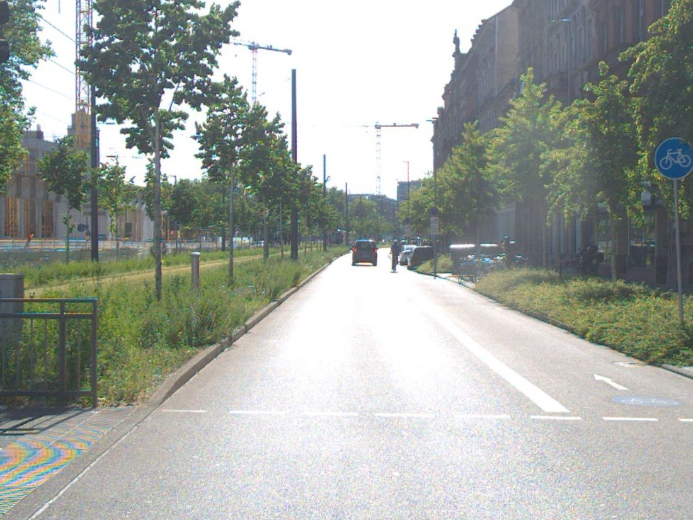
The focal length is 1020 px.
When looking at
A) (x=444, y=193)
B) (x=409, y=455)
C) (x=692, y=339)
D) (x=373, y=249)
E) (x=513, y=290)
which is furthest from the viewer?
(x=373, y=249)

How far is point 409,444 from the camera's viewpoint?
25.9 feet

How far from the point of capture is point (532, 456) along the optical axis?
7637mm

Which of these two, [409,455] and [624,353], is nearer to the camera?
[409,455]

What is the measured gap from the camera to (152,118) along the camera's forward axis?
16736 millimetres

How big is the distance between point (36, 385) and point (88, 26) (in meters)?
7.47

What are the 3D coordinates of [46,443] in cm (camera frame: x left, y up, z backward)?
(226, -132, -778)

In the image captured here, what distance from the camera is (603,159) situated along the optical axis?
87.5ft

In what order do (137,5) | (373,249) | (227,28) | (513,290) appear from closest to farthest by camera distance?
(137,5), (227,28), (513,290), (373,249)

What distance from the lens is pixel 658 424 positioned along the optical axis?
353 inches

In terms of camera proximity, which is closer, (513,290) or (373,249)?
(513,290)

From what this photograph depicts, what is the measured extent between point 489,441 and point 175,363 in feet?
17.3

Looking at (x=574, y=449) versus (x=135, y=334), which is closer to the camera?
(x=574, y=449)

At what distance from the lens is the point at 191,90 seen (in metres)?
16.3

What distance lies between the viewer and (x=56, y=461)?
714 cm

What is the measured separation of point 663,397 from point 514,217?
64641 millimetres

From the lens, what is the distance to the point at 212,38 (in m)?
16.8

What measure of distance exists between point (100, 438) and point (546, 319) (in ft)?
53.5

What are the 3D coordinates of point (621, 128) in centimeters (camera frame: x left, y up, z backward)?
(-729, 332, -2668)

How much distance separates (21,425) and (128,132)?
9059 mm

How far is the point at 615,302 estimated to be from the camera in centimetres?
1965

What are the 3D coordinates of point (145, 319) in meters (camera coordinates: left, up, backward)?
(2.92, -0.83, -14.95)

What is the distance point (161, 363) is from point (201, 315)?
10.3 feet
